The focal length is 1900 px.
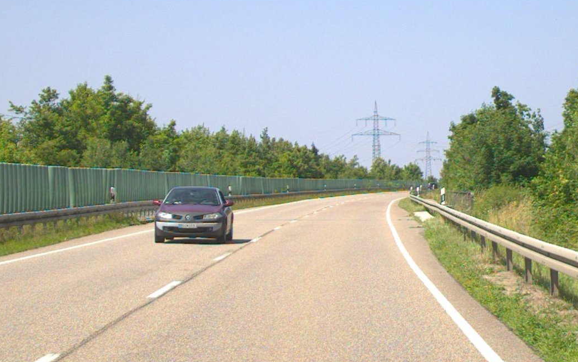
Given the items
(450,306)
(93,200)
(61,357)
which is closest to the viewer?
(61,357)

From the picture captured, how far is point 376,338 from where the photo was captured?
18201 millimetres

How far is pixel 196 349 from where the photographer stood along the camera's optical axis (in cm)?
1689

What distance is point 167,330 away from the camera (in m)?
19.0

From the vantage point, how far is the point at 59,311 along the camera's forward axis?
2156 centimetres

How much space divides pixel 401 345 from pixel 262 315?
374cm

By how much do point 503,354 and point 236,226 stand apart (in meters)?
31.5

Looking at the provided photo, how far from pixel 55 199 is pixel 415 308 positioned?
29954 millimetres

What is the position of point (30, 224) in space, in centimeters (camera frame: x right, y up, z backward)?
(-638, -108, -4725)

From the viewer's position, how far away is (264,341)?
1761 cm

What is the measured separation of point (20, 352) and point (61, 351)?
35cm

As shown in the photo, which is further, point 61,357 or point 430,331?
point 430,331

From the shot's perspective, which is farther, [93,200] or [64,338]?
[93,200]

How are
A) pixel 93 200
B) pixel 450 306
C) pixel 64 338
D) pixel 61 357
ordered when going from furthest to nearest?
pixel 93 200, pixel 450 306, pixel 64 338, pixel 61 357

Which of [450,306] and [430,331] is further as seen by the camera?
[450,306]

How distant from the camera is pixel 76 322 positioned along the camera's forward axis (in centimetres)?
1954

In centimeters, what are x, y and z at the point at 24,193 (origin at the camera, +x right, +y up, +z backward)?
(-642, -31, -4648)

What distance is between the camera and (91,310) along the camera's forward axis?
2145 cm

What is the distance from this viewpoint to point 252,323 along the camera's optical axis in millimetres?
19761

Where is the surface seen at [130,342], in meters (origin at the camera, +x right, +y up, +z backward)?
(-1.44, -1.46, -17.33)

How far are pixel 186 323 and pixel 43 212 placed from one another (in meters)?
28.4

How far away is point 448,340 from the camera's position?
1780cm

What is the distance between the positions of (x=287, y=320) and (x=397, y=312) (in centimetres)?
209
